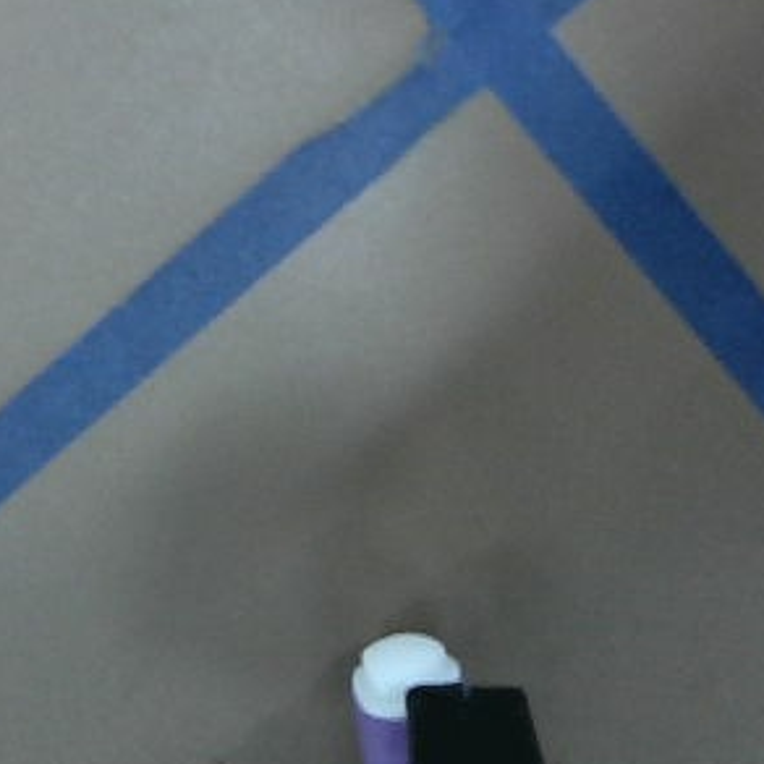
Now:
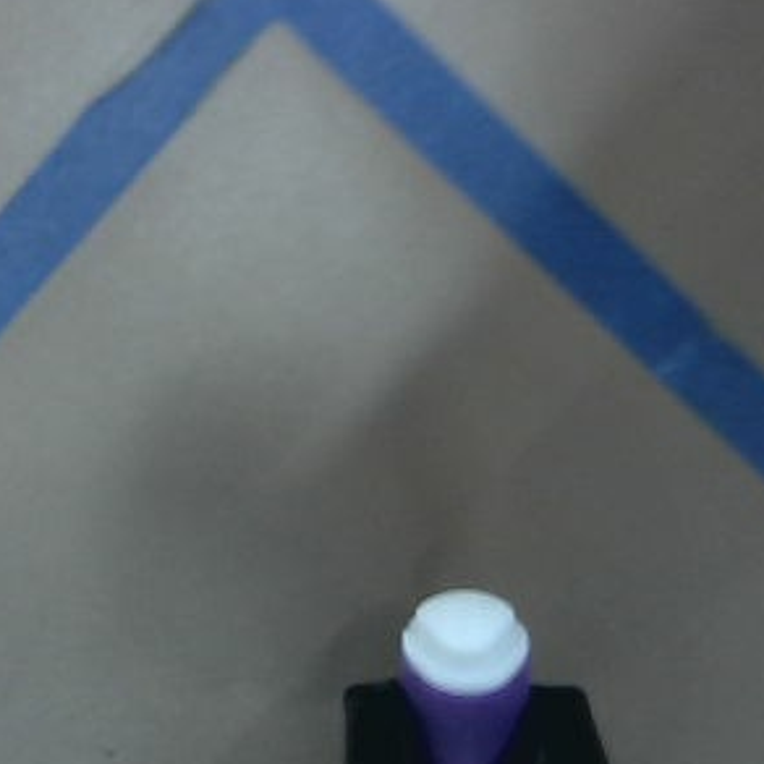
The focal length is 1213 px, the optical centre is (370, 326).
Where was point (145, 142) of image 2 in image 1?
[345, 187]
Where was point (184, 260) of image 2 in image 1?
[364, 300]
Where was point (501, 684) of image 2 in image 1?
moved
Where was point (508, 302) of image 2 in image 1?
[664, 372]
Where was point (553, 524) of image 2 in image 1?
[674, 584]
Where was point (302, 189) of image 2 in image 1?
[486, 246]
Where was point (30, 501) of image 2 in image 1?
[180, 512]
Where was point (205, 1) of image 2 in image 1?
[422, 63]
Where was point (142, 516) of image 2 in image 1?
[286, 537]
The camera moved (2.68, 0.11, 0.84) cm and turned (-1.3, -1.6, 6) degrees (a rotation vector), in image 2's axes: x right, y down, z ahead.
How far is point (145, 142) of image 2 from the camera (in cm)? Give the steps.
Match in image 1: (345, 187)
Lens distortion: small
Without the rotation = (345, 187) rotated by (1.3, 1.6, -6) degrees = (363, 161)
Parallax in x = 363 − 145 = 218 px
Pixels from centre = 363 − 370 = -7 px
Depth = (focal length × move right − pixels from centre × move ahead) ÷ parallax = (1213 × 2.68 − (-7) × 0.84) ÷ 218 = (3250.84 − (-5.88)) ÷ 218 = 3256.72 ÷ 218 = 14.9 cm
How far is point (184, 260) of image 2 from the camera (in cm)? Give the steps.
Match in image 1: (364, 300)
Lens distortion: small
Without the rotation = (364, 300) rotated by (1.3, 1.6, -6) degrees = (394, 271)
Parallax in x = 394 − 184 = 210 px
Pixels from centre = 394 − 370 = 24 px
Depth = (focal length × move right − pixels from centre × move ahead) ÷ parallax = (1213 × 2.68 − 24 × 0.84) ÷ 210 = (3250.84 − 20.16) ÷ 210 = 3230.68 ÷ 210 = 15.4 cm
